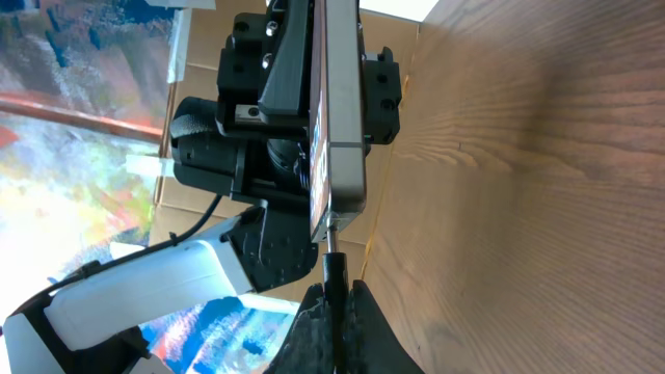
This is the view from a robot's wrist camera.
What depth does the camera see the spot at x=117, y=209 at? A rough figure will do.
Somewhere near 903 millimeters.
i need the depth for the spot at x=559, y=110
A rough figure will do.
Somewhere near 268 millimeters.
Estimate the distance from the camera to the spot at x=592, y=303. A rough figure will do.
Approximately 201 millimeters.
